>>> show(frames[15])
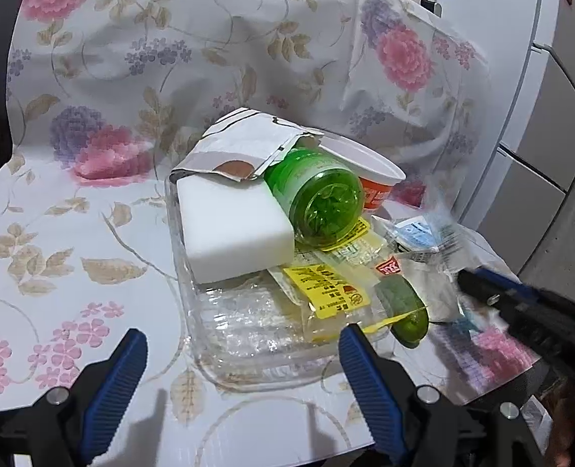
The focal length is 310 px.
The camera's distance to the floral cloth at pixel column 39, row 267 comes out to 7.4 inches.
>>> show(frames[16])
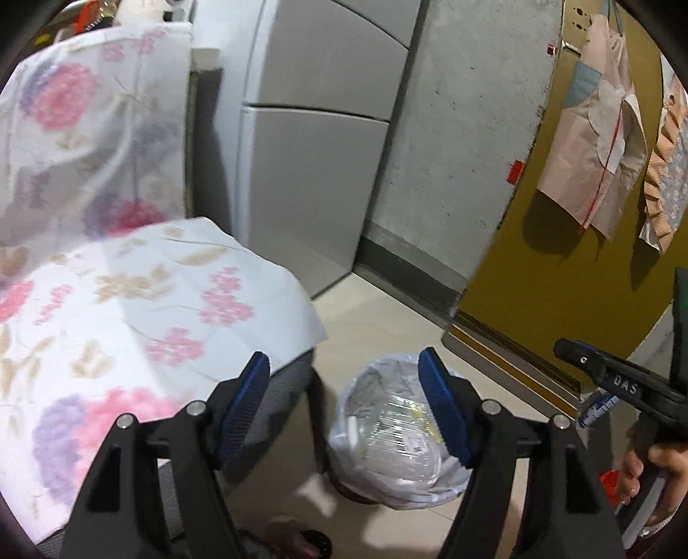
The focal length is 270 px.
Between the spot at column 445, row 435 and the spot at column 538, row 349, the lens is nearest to the spot at column 445, row 435.
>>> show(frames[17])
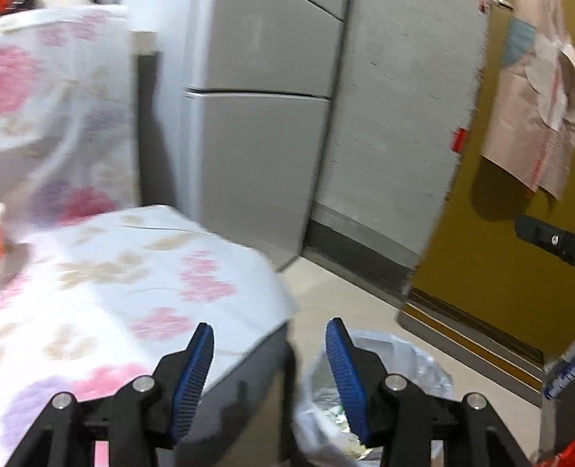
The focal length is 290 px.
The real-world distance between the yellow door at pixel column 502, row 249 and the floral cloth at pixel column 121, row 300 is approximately 36.5 inches.
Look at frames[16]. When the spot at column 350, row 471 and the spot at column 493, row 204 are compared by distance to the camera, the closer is the spot at column 350, row 471.
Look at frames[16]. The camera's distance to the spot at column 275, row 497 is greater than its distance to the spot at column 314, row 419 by 6.3 inches.
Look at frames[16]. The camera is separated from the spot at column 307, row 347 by 7.7 inches.
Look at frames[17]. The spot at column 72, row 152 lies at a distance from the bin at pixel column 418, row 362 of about 26.3 inches.
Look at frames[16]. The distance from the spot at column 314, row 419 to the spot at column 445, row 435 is 8.4 inches.
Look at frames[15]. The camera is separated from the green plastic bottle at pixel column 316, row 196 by 8.7 inches.
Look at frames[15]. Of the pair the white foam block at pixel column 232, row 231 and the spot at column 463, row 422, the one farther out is the white foam block at pixel column 232, row 231.
